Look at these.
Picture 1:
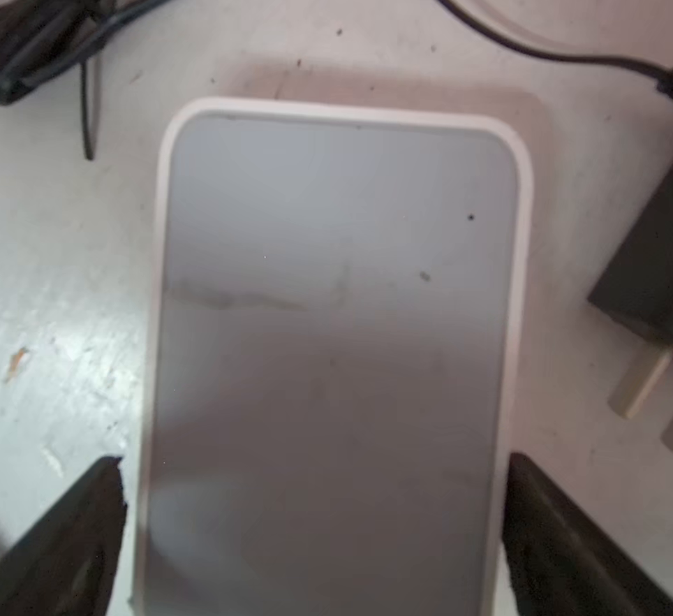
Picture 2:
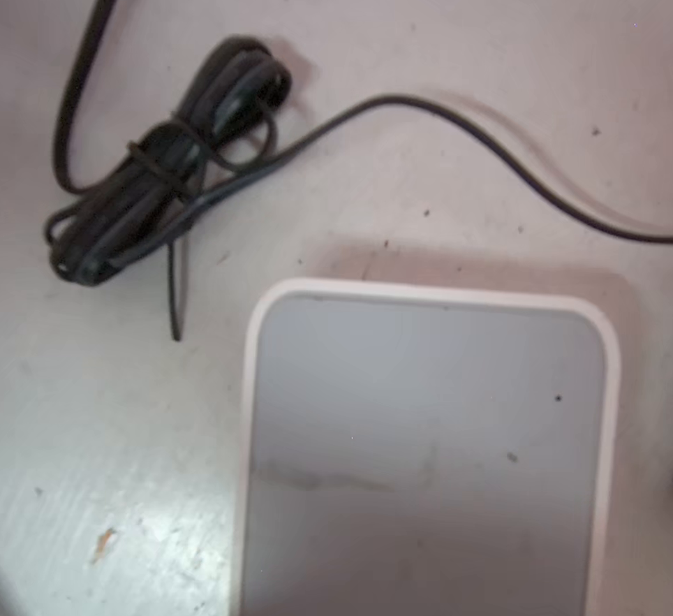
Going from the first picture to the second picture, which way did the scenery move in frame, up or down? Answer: down
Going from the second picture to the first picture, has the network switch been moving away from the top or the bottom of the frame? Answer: the bottom
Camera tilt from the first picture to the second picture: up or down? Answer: up
